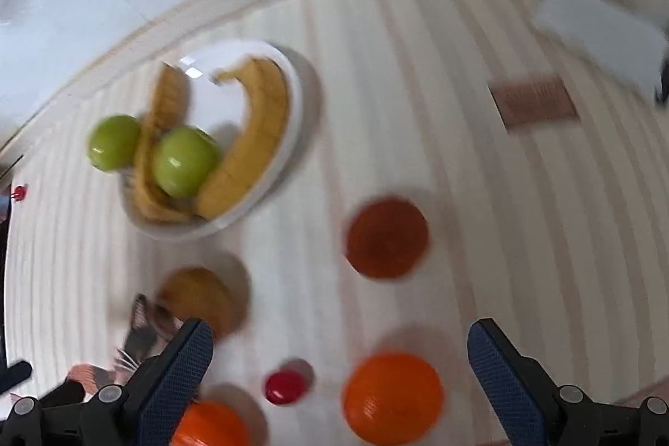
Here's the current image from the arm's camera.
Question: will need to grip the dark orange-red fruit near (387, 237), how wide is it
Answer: The dark orange-red fruit near (387, 237): about 5.2cm.

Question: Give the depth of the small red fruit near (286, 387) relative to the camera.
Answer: 21.7cm.

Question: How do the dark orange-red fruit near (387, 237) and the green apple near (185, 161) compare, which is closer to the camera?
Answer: The dark orange-red fruit sits closer.

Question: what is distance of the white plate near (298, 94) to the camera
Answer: Around 26.1cm.

